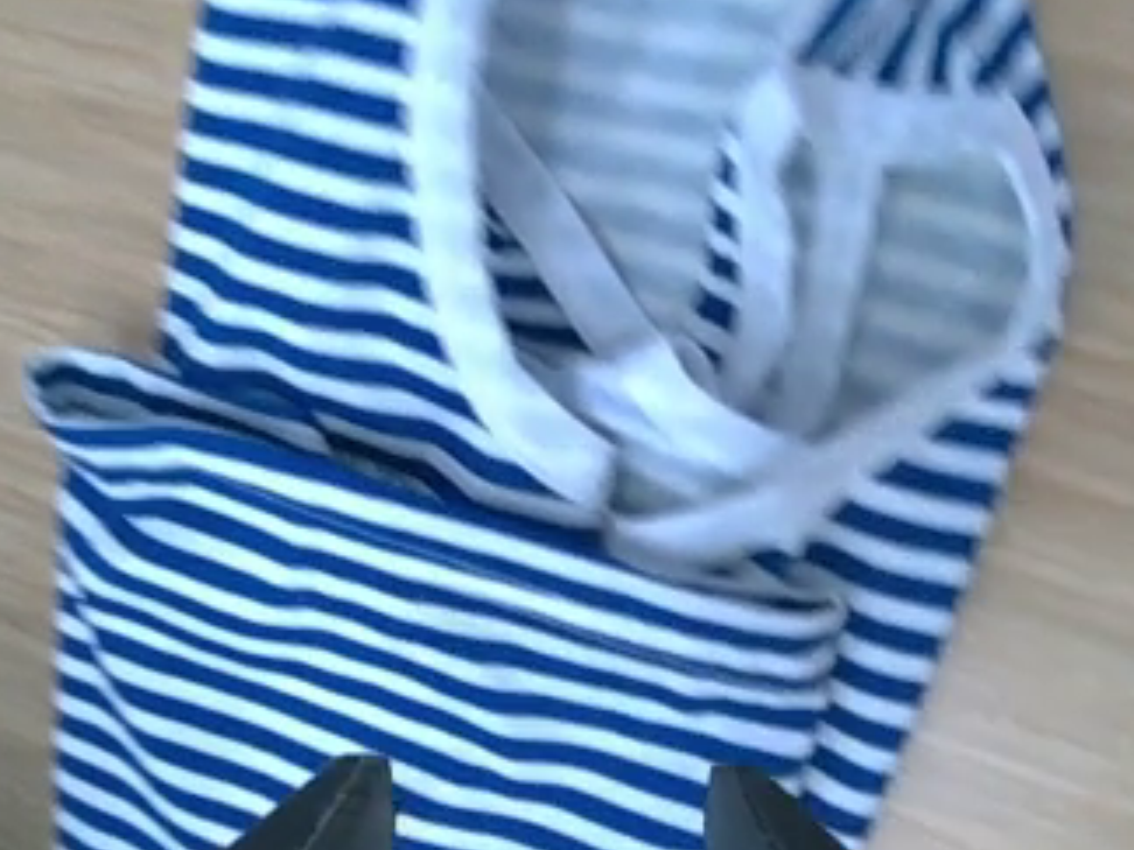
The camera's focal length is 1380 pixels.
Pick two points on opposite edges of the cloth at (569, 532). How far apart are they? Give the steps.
Physical span ≈ 18.9 cm
Edge pixels: (43, 357), (936, 655)
Span in pixels = √((936 − 43)² + (655 − 357)²) = 941 px
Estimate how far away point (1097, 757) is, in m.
0.248
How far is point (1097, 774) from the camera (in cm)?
24.9
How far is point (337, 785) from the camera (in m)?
0.133
